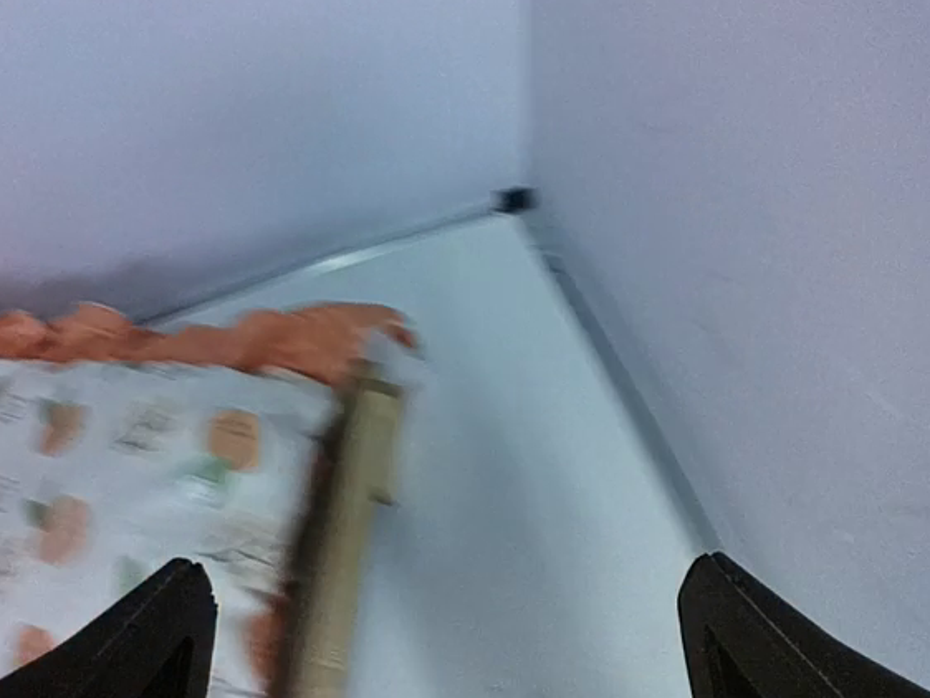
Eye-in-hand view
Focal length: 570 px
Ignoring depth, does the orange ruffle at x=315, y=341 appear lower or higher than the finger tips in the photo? higher
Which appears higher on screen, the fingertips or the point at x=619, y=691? the fingertips
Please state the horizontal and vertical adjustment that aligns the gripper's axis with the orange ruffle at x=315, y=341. 3.2 inches left / 3.3 inches down
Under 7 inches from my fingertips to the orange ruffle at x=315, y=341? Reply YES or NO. NO
